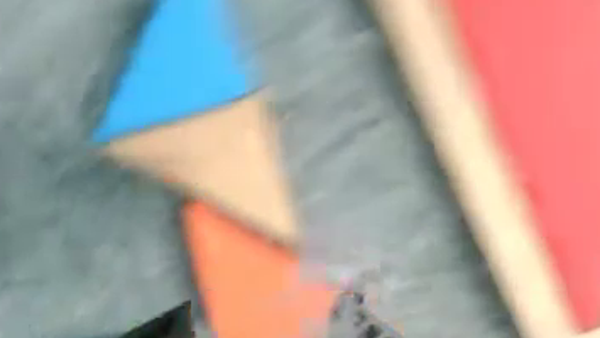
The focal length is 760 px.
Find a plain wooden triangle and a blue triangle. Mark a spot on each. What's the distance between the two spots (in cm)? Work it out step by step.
Plain wooden triangle: pixel (220, 154), depth ≈ 16.1 cm
Blue triangle: pixel (186, 70), depth ≈ 15.5 cm
Gap across the image ≈ 1.8 cm
Depth gap = 16.1 - 15.5 = 0.6 cm
Straight-line distance = √(gap across the image² + depth gap²) = √(1.8² + 0.6²) = 1.9 cm
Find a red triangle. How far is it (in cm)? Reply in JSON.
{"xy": [599, 70], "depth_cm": 14.6}
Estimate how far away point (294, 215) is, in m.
0.173
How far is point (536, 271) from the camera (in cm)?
16.2
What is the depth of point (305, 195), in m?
0.171
